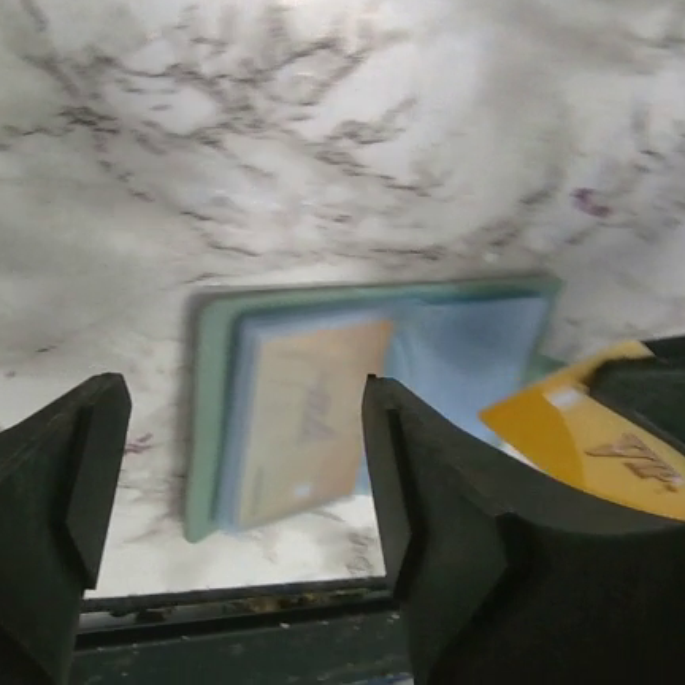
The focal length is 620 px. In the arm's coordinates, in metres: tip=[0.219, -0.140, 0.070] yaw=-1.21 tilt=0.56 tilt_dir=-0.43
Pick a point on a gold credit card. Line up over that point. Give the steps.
Gold credit card: at (577, 440)
Where the gripper would land: (174, 291)
Offset right in the picture ≈ 0.103 m
Offset up in the picture ≈ -0.038 m
Picture right, in the arm's axes = (cos(yaw), sin(yaw)) = (cos(-1.21), sin(-1.21)) = (0.353, -0.936)
Picture up, in the arm's axes = (-sin(yaw), cos(yaw)) = (0.936, 0.353)
Move = offset right × picture right + offset up × picture up = 0.103 × (0.353, -0.936) + (-0.038) × (0.936, 0.353) = (0.001, -0.110) m
Goal = tip + move = (0.219, -0.140) + (0.001, -0.110) = (0.220, -0.250) m
Length of the move = √(0.001² + (-0.110)²) = 0.110 m
Lined up before moving (within 0.02 m)? 0.110 ≥ 0.02, so no
